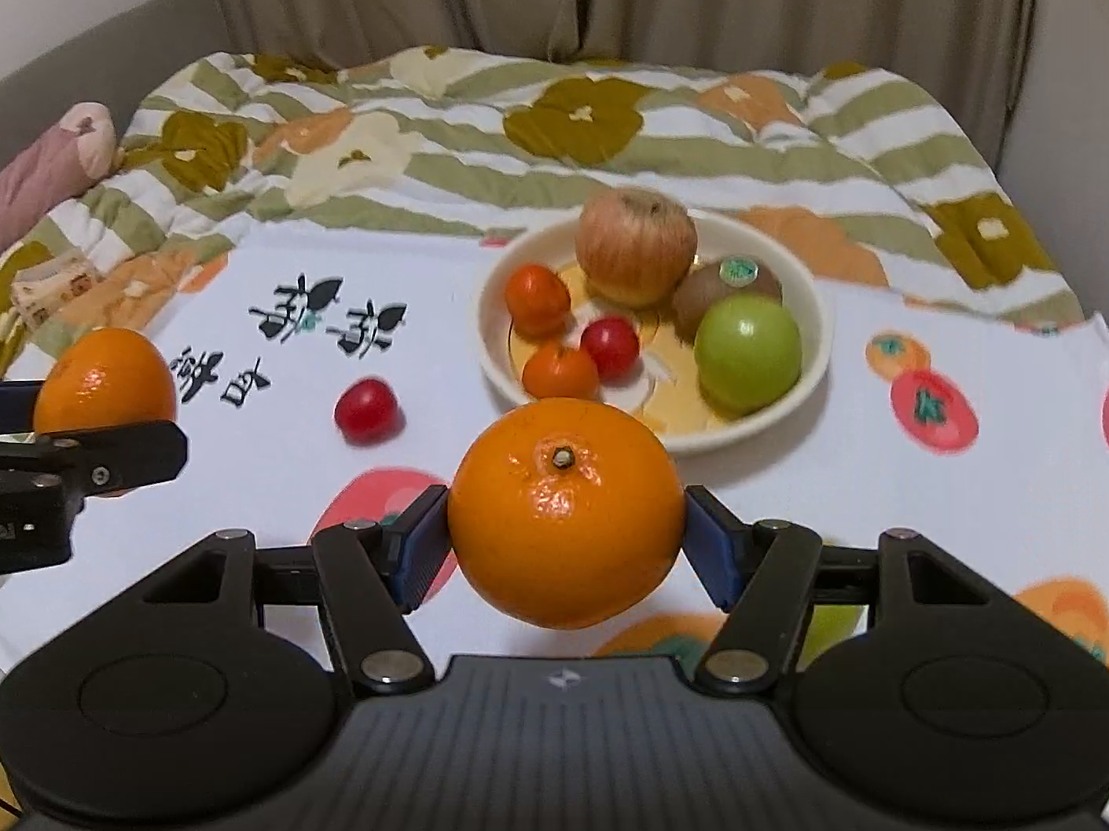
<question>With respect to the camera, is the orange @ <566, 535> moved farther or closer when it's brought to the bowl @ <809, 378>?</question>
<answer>farther</answer>
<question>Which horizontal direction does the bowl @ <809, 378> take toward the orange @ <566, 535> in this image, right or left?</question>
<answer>left</answer>
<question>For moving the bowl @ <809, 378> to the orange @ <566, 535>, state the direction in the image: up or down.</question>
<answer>down</answer>
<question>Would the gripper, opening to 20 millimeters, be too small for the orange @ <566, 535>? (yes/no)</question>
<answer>yes</answer>
